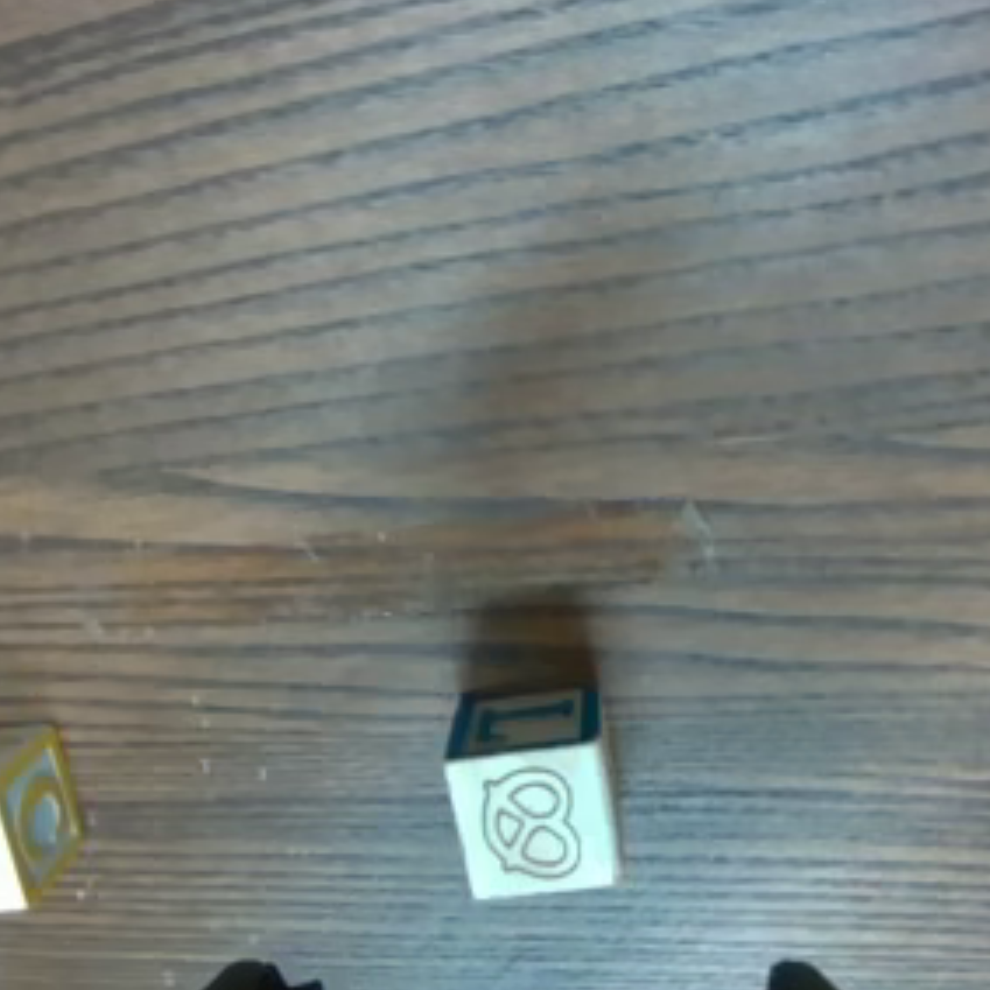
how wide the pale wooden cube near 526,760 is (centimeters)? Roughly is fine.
3 centimeters

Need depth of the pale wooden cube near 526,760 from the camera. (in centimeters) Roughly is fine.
21 centimeters

